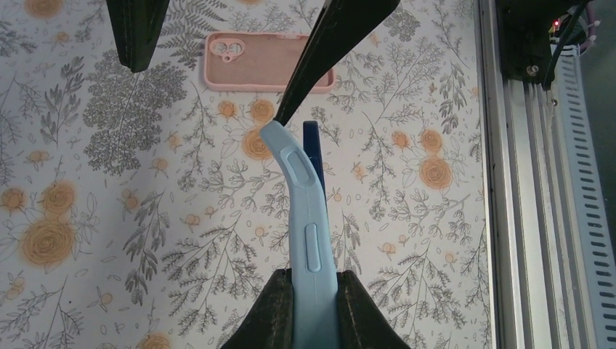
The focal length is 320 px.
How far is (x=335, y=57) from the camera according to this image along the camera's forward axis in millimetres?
129

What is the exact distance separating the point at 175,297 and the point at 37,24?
34.7cm

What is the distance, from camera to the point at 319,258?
88 mm

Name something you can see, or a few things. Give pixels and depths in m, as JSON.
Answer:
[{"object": "dark blue phone", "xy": [312, 145], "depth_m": 0.136}, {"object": "phone case", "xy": [254, 67], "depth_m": 0.374}]

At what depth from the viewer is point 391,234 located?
1.102 feet

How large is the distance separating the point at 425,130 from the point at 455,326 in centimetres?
21.7

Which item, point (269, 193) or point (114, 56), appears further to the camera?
point (114, 56)

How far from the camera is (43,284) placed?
0.28 m

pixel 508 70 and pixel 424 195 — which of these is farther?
pixel 508 70

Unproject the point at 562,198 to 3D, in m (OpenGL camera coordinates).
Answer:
(0.303, -0.030, -0.371)

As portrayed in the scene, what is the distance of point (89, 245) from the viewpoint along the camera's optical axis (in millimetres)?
294

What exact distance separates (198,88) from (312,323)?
33.8cm

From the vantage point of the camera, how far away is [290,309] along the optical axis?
72 millimetres

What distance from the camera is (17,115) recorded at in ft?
1.06

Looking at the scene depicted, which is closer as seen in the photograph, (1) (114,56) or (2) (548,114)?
(1) (114,56)

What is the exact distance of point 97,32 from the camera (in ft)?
1.19

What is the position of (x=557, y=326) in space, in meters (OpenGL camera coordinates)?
(0.260, -0.160, -0.326)

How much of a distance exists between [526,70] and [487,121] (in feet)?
0.32
